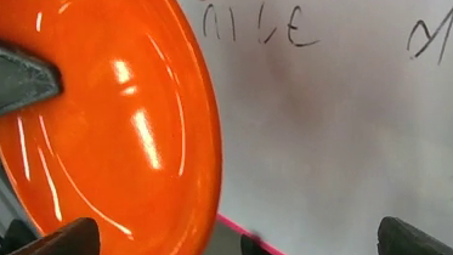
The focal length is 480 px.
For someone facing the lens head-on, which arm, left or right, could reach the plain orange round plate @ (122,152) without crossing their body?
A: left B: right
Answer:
B: right
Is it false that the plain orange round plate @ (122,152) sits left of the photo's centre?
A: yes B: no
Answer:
B: no
